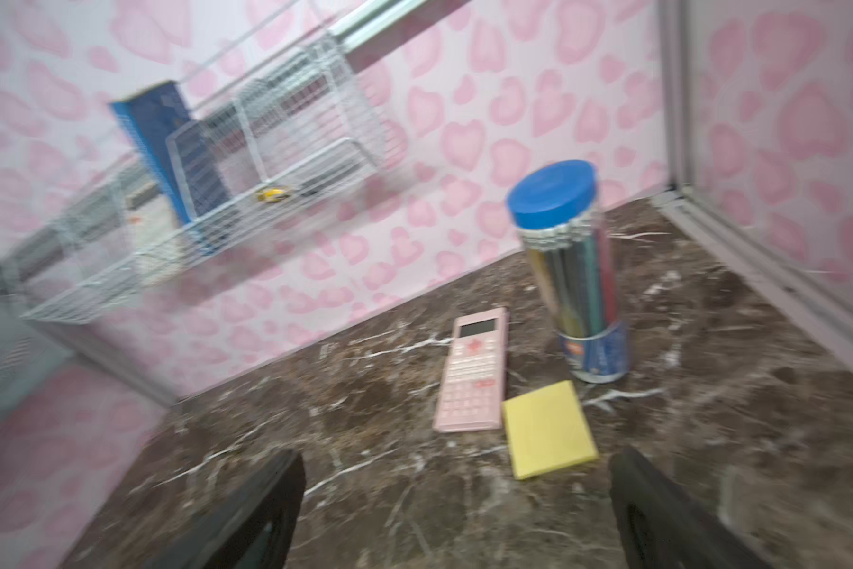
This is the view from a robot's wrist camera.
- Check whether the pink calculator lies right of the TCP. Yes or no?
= Yes
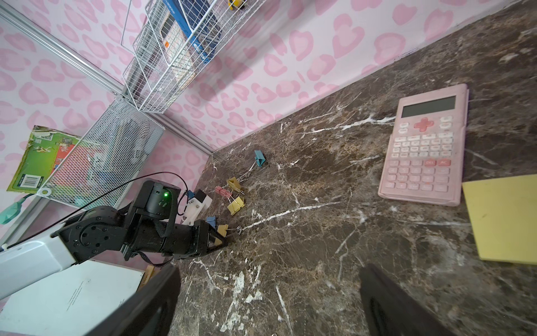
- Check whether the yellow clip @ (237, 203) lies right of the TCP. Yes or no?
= No
